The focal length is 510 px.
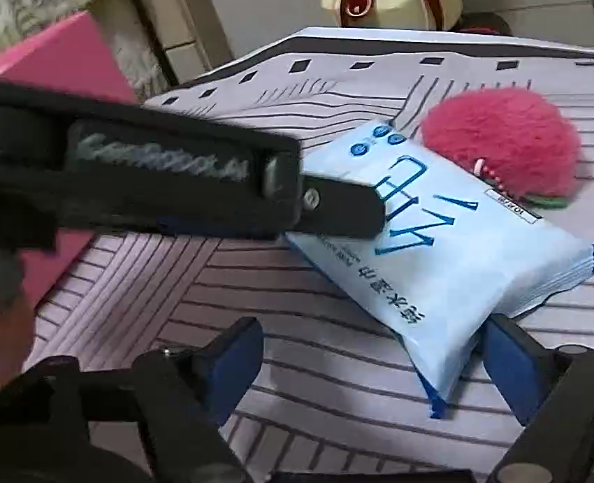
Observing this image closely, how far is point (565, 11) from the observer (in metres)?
0.72

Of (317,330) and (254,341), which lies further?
(317,330)

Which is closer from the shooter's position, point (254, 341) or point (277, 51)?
point (254, 341)

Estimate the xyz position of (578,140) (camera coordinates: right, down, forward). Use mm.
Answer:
(108, -39, 178)

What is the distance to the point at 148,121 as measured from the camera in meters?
0.09

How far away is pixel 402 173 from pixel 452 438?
0.10m

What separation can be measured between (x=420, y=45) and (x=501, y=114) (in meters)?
0.22

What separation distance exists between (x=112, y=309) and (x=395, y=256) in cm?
15.0

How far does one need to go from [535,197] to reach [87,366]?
0.20m

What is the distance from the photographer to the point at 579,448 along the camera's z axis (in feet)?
0.20

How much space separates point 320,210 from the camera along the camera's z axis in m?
0.14

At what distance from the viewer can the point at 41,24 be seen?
37.91 inches

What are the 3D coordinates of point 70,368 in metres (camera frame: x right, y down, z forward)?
(-0.043, 0.024, 0.091)

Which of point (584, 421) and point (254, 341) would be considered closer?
point (584, 421)

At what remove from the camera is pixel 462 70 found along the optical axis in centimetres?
31.7

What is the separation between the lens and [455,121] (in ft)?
0.64

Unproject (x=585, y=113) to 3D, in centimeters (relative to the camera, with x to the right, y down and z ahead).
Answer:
(14.4, -6.4, 22.7)

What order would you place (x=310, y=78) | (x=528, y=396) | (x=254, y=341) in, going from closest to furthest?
1. (x=528, y=396)
2. (x=254, y=341)
3. (x=310, y=78)

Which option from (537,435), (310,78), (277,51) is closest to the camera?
(537,435)

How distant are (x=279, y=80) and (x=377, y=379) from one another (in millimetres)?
290

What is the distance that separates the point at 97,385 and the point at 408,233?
0.11 meters

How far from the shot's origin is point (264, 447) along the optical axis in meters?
0.16

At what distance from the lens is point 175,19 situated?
3.827ft
